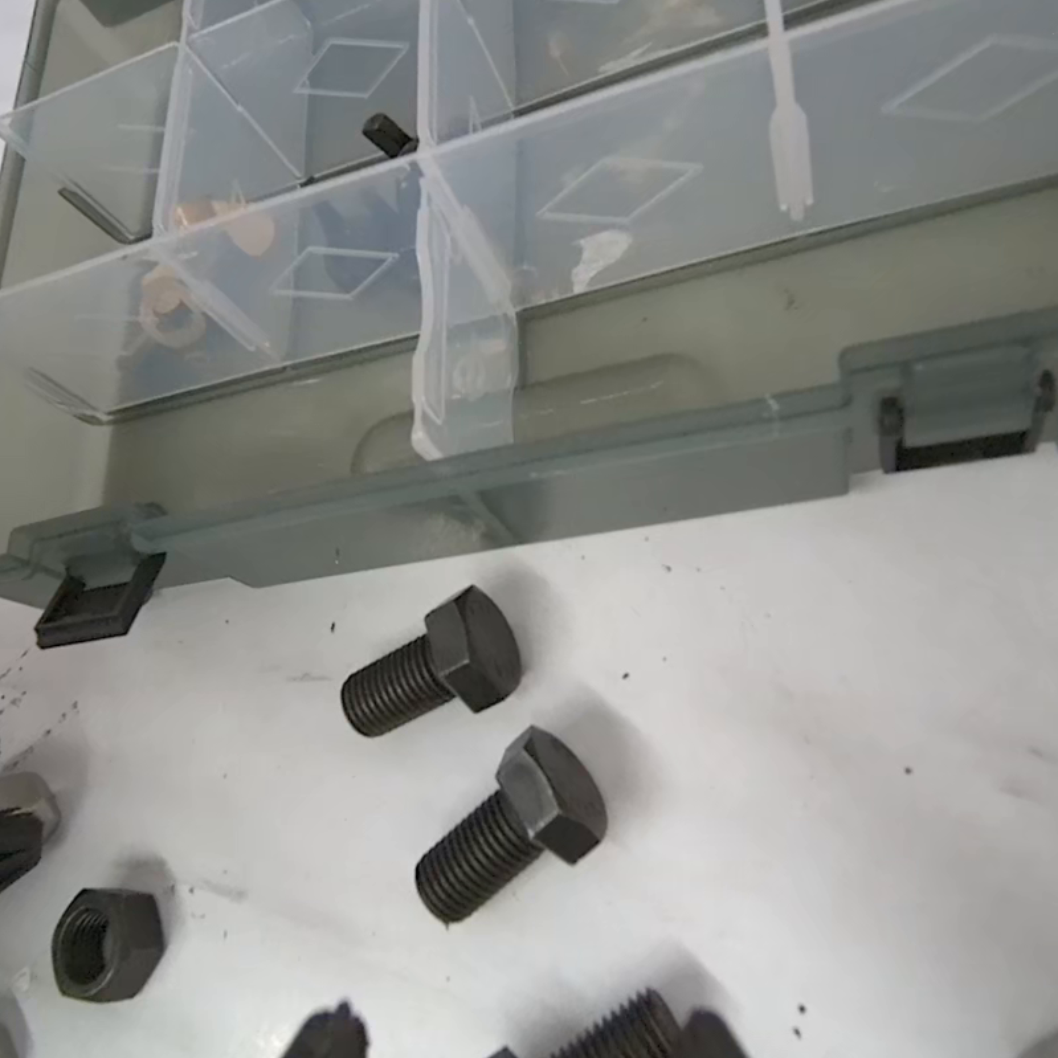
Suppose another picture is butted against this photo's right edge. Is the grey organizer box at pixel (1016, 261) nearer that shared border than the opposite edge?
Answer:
yes
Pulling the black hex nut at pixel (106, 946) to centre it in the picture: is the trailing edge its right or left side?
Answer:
left
